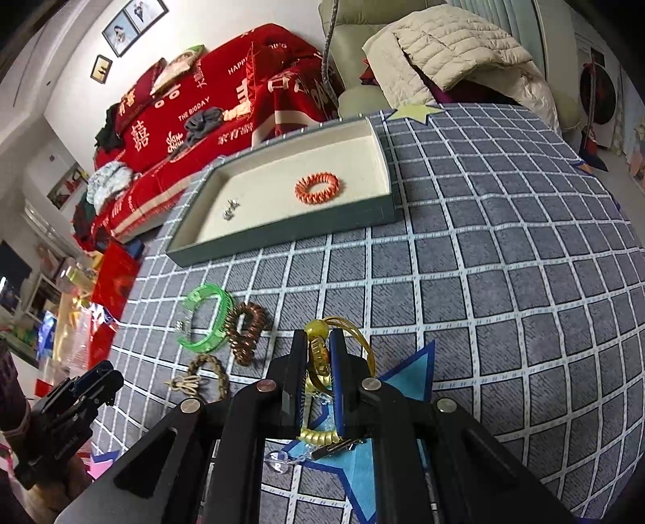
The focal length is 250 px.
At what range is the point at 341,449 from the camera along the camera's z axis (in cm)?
13.5

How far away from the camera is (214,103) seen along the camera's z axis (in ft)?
4.109

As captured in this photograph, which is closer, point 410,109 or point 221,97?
point 410,109

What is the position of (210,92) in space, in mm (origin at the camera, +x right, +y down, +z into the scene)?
(-703, -1216, 1209)

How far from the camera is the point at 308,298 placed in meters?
0.213

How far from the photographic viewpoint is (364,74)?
28.58 inches

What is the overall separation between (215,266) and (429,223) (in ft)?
0.803

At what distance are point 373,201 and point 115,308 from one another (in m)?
0.557

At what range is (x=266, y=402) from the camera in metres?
0.067

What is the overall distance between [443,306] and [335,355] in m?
0.115

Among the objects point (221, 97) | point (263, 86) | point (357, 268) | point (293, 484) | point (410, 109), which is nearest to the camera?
point (293, 484)

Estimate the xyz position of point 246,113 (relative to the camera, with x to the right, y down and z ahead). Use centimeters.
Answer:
(-39.5, -92.1, 114.9)

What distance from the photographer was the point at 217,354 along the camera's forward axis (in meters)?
0.214

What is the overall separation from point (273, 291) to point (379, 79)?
2.337ft

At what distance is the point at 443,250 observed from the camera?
0.192 meters

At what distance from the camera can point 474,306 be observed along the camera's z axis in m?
0.156
